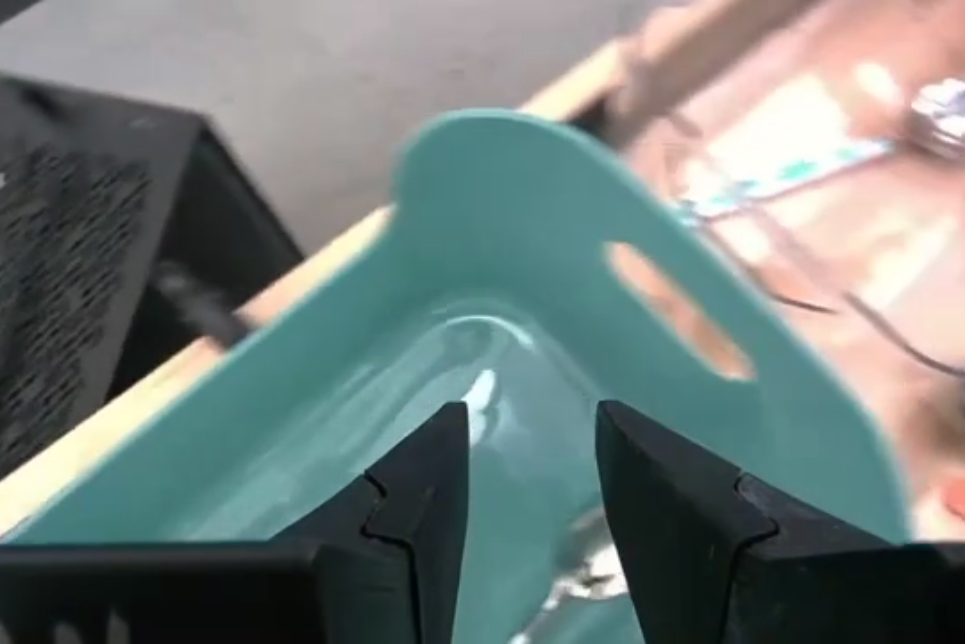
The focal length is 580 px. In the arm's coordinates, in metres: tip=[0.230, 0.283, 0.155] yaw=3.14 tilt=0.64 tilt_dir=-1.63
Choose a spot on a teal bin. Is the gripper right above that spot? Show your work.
Teal bin: at (690, 253)
Spot straight below the gripper: (491, 469)
Offset right in the picture ≈ 0.050 m
Offset up in the picture ≈ 0.053 m
Picture right, in the arm's axes = (cos(yaw), sin(yaw)) = (cos(3.14), sin(3.14)) = (-1.000, 0.002)
Picture up, in the arm's axes = (-sin(yaw), cos(yaw)) = (-0.002, -1.000)
Move = offset right × picture right + offset up × picture up = 0.050 × (-1.000, 0.002) + 0.053 × (-0.002, -1.000) = (-0.050, -0.053) m
New position = tip + move = (0.230, 0.283) + (-0.050, -0.053) = (0.180, 0.230) m
Length of the move = √((-0.050)² + (-0.053)²) = 0.073 m
Lined up (within 0.02 m)? 0.073 ≥ 0.02, so no
